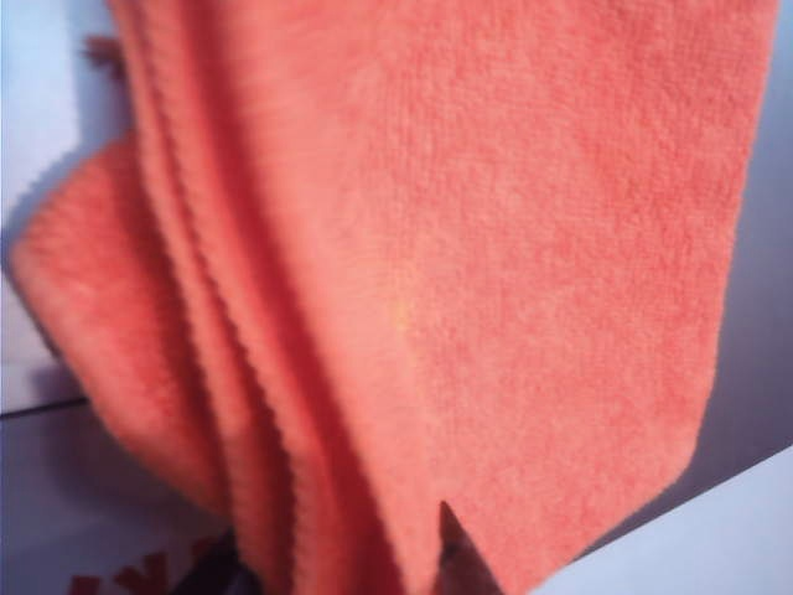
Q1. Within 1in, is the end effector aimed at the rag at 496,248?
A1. no

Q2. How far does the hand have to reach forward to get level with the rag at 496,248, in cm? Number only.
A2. 6.0

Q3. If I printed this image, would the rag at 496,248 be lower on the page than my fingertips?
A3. no

